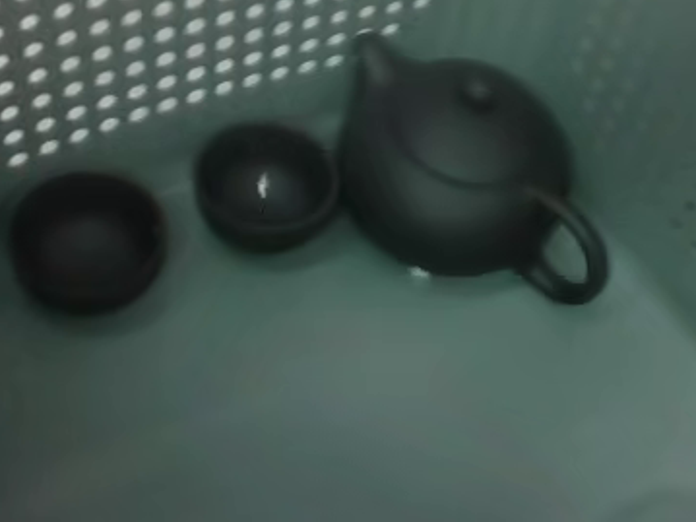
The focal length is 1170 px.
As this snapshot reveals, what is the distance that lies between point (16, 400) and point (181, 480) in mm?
55

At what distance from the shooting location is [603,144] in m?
0.407

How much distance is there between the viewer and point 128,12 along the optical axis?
0.348 m

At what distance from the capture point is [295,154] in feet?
1.323

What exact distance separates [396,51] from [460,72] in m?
0.025

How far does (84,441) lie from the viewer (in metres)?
0.353

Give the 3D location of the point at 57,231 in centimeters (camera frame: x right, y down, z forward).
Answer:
(-9.1, -0.9, 37.8)

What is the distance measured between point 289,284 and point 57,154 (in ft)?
0.277

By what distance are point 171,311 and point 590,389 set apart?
139 millimetres

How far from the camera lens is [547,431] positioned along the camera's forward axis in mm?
373

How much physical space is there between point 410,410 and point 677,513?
0.089 m

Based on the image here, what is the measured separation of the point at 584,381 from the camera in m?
0.386

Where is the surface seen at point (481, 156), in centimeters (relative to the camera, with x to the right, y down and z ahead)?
(4.3, -3.4, 37.8)

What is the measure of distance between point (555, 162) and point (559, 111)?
0.109 ft

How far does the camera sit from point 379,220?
38.2 cm

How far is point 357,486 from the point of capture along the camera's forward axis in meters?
0.354

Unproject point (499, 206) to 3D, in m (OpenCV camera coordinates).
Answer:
(0.049, -0.018, 0.377)

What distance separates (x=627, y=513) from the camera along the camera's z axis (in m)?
0.360
